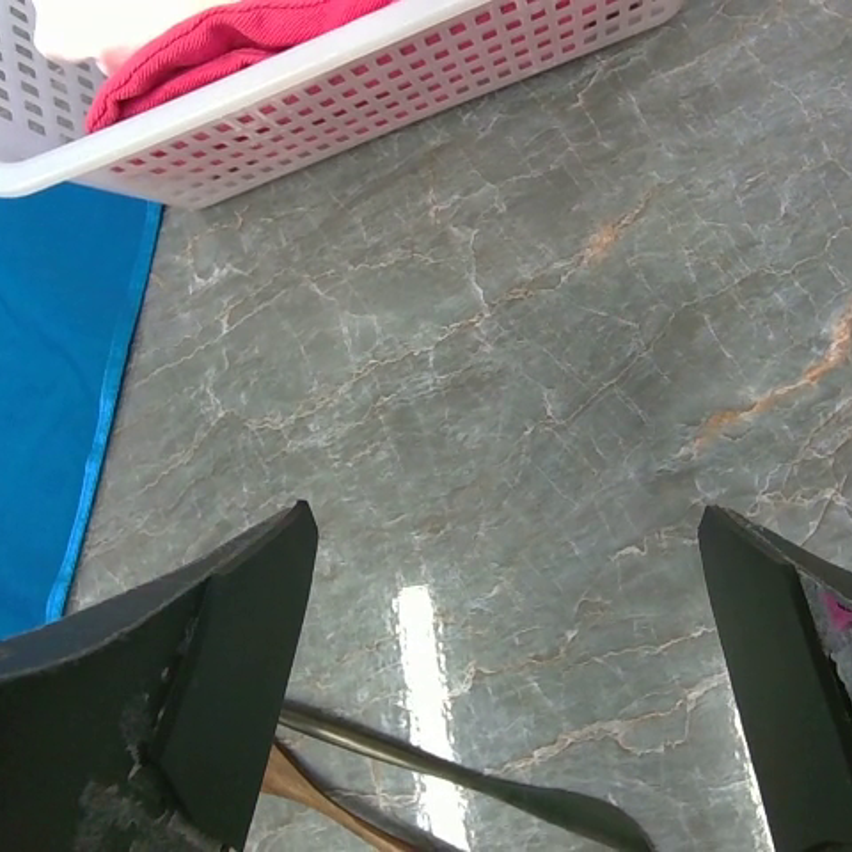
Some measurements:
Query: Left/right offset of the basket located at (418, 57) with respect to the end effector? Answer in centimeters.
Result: About 3.6 cm to the left.
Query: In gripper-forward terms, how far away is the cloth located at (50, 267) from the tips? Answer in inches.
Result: 9.3 in in the pointing direction.
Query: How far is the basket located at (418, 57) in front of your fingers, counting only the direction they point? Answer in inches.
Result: Around 8.4 in to go.
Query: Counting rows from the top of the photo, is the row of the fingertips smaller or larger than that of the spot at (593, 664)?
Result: The row number is smaller for the fingertips.
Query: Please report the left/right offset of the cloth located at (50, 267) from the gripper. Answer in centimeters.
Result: 25.5 cm to the left, roughly.
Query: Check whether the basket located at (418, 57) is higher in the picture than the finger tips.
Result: Yes.
